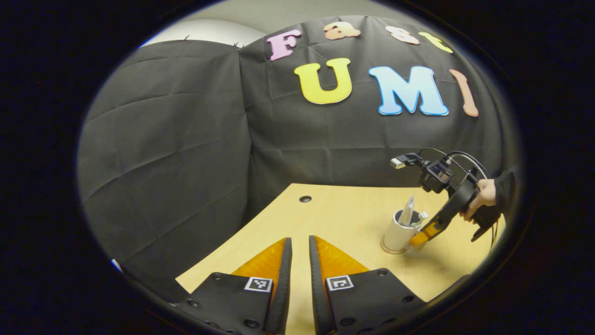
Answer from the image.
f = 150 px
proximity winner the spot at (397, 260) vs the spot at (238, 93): The spot at (397, 260)
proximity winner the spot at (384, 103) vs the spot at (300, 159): The spot at (384, 103)
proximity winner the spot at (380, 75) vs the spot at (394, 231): The spot at (394, 231)
